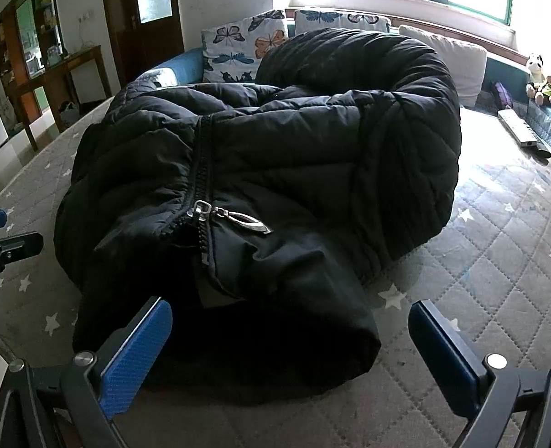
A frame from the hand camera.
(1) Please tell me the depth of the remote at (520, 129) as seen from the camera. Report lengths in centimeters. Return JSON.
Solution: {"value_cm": 37.9}
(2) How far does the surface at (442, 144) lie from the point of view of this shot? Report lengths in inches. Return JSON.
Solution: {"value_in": 5.9}
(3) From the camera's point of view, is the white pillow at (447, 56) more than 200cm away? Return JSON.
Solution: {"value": false}
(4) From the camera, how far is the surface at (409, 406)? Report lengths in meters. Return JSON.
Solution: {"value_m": 0.135}
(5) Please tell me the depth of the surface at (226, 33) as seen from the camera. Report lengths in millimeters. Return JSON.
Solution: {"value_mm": 1375}
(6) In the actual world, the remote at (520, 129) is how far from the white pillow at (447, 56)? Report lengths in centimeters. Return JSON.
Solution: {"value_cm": 110.5}
